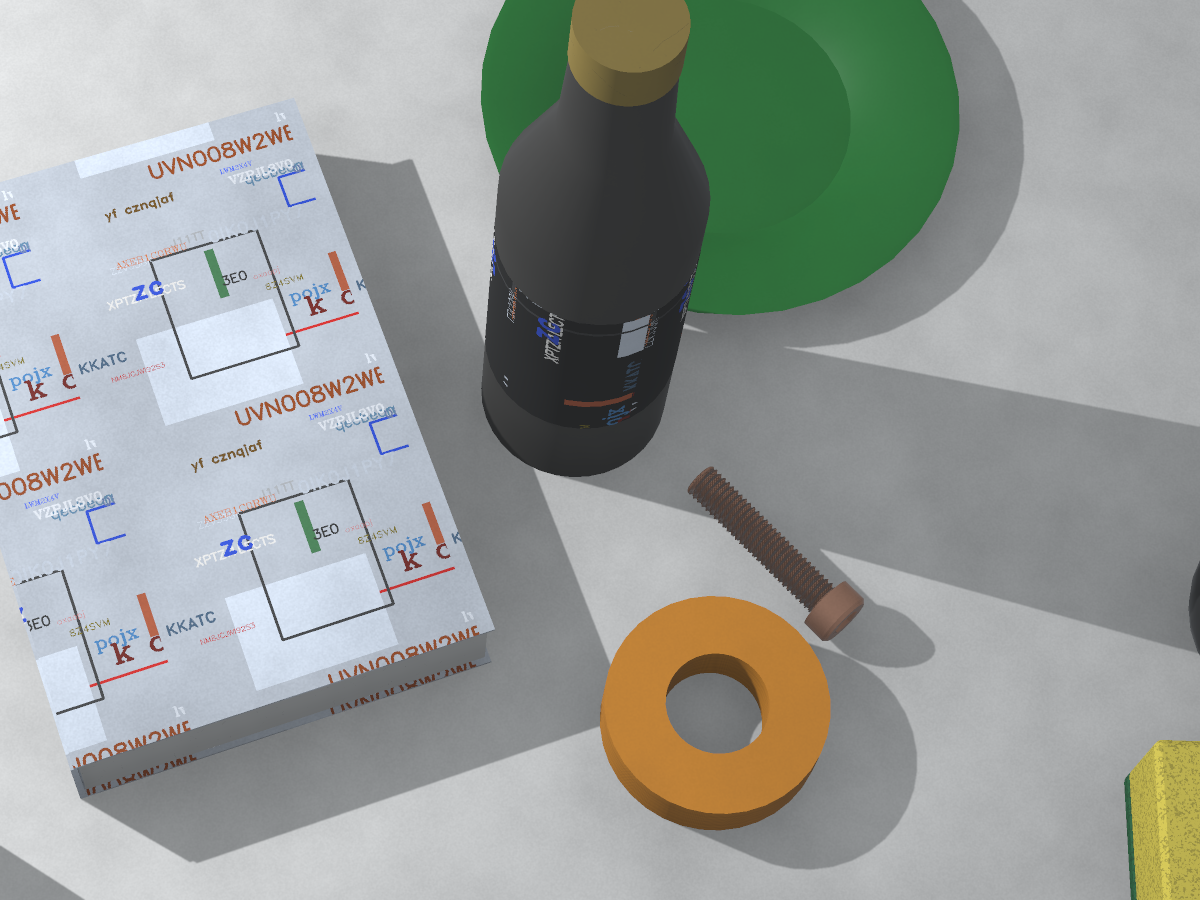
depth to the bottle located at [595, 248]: 78.1 cm.
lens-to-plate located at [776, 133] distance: 96.9 cm.
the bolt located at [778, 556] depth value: 90.0 cm.
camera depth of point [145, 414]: 88.3 cm.
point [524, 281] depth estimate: 80.9 cm.
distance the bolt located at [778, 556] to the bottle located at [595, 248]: 15.9 cm.
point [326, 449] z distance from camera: 88.3 cm.
